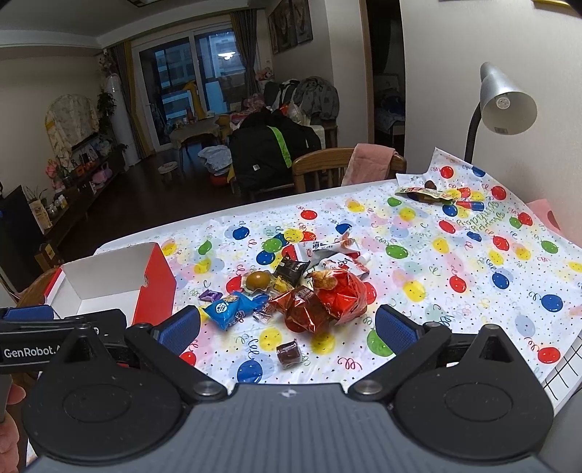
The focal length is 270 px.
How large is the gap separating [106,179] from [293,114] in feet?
9.241

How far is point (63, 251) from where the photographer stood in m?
2.085

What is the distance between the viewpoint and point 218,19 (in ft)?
11.104

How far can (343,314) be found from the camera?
0.349 m

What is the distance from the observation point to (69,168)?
245.4 centimetres

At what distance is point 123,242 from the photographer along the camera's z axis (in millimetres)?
696

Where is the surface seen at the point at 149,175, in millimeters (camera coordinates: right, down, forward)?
(-1922, -934, 3380)

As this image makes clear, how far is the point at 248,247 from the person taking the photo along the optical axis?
0.602 metres

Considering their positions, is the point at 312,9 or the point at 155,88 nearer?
the point at 312,9

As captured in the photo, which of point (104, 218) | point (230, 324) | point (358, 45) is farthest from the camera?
point (104, 218)

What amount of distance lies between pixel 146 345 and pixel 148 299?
1.208 feet

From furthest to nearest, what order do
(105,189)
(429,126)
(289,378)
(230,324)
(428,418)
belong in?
(105,189) → (429,126) → (230,324) → (289,378) → (428,418)

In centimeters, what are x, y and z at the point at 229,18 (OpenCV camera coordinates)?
(-99.5, -383.2, 340.8)

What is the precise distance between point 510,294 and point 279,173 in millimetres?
1854

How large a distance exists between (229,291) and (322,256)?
19.0 centimetres

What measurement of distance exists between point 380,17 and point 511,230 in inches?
183.31

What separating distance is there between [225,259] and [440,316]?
1.442 feet

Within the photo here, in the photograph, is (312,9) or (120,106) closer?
(312,9)

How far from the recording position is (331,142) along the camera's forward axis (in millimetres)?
2105

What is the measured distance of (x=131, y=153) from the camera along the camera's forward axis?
3984mm

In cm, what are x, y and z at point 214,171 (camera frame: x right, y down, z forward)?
(-72.4, -70.6, 258.7)

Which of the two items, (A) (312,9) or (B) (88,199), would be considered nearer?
(A) (312,9)

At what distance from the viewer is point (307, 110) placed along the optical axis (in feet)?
6.392
